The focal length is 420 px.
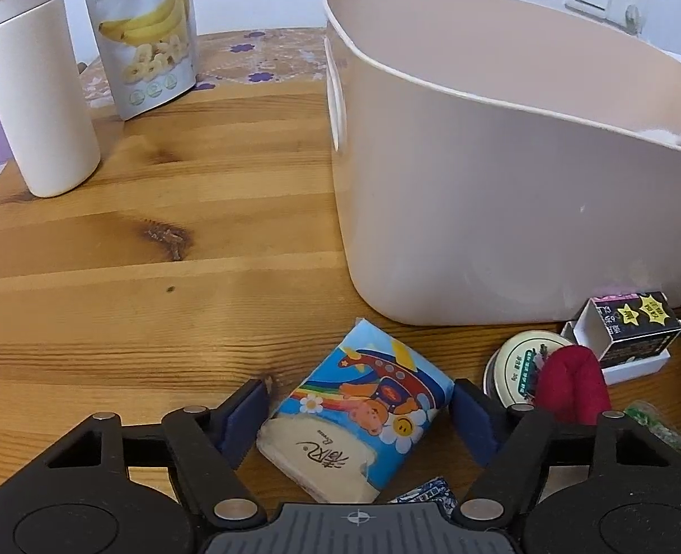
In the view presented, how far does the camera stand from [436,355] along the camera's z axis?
0.578 ft

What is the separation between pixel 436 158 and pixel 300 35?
0.443 meters

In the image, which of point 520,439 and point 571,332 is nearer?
point 520,439

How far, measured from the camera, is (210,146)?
0.909ft

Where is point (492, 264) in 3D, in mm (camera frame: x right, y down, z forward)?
(53, -4, 138)

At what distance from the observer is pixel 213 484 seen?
2.63 inches

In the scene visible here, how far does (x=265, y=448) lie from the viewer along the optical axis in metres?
0.119

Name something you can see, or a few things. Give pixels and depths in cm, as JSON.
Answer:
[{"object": "wooden table", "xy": [136, 256], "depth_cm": 20.7}, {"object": "beige plastic basket", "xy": [527, 200], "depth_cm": 11.2}, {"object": "cream flask", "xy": [32, 78], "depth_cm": 17.5}, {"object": "pocket tissue pack", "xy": [355, 413], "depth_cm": 12.6}, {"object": "round tin", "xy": [513, 363], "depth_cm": 15.3}]

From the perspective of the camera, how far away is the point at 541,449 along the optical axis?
0.075 meters

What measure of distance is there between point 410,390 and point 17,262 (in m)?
0.238

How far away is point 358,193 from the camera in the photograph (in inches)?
5.58

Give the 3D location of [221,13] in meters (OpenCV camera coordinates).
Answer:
(-0.156, -0.339, 0.446)

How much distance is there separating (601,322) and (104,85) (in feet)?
1.552

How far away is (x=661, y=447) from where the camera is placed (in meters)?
0.066

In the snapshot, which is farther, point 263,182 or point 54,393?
point 263,182

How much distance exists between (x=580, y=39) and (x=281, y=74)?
26.7cm

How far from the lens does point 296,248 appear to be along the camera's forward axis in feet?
0.706

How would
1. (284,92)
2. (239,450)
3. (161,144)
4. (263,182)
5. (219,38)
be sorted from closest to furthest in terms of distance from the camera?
(239,450)
(263,182)
(161,144)
(284,92)
(219,38)
